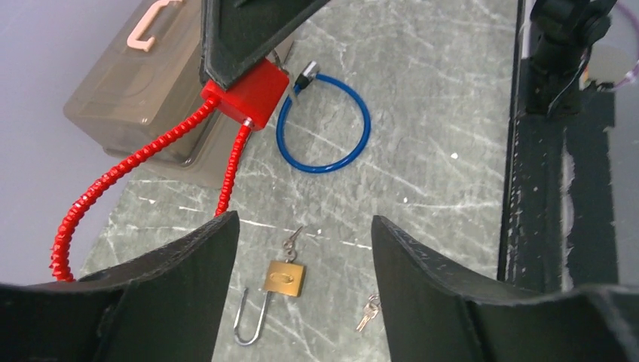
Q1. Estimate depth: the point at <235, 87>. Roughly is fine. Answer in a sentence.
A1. The estimated depth of the point at <235, 87> from the camera is 0.15 meters.

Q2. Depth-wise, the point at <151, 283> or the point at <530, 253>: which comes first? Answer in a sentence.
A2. Of the point at <151, 283> and the point at <530, 253>, the lower depth value goes to the point at <151, 283>.

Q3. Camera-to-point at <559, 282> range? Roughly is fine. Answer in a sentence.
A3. From where the picture was taken, the point at <559, 282> is about 0.40 meters away.

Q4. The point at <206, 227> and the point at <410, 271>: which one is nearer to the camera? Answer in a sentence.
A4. Looking at the point at <206, 227> and the point at <410, 271>, the camera sits closer to the point at <410, 271>.

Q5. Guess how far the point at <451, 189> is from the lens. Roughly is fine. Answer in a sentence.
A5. From the viewpoint of this photo, the point at <451, 189> is 0.49 meters away.

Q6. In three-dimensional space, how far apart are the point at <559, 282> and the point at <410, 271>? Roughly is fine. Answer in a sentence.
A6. Between the point at <559, 282> and the point at <410, 271>, the distance is 0.43 meters.

